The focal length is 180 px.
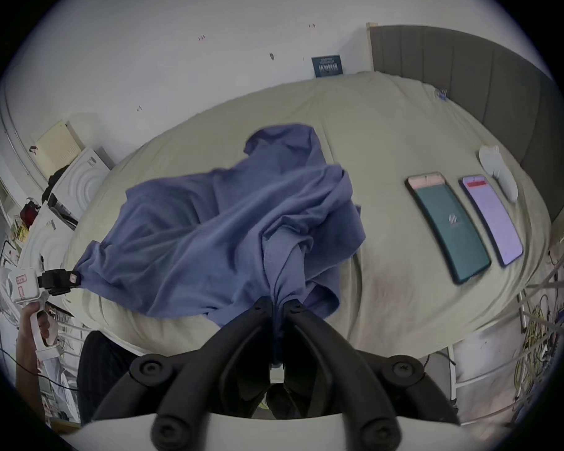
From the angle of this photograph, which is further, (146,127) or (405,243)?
(146,127)

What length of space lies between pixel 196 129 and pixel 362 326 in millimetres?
802

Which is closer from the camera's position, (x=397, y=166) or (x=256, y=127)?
(x=397, y=166)

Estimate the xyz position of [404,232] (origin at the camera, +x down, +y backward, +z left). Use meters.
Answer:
(0.009, -0.179, -0.147)

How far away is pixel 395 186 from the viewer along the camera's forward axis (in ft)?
0.710

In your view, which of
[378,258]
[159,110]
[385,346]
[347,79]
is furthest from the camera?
[159,110]

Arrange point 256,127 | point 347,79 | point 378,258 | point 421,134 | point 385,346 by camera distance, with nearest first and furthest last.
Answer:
1. point 385,346
2. point 378,258
3. point 421,134
4. point 256,127
5. point 347,79

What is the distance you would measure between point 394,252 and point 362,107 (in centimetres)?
40.1

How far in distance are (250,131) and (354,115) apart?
0.267m

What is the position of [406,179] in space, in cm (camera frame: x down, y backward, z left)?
(-7.0, -21.7, -18.8)

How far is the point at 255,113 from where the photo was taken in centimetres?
49.9

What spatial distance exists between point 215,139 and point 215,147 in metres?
0.059

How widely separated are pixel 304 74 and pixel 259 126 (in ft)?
2.546

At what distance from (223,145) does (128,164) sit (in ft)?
2.847

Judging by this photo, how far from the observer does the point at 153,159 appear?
56.2 cm

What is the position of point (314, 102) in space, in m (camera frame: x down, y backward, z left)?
(-0.369, -0.439, -0.101)

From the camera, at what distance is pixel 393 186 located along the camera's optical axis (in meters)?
0.217

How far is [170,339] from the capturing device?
0.168 metres

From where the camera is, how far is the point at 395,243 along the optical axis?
0.577 ft

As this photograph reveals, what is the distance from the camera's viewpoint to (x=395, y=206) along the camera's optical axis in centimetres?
20.1

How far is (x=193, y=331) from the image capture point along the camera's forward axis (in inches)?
6.69

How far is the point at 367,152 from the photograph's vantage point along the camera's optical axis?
266 mm

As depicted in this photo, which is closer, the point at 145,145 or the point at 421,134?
the point at 421,134
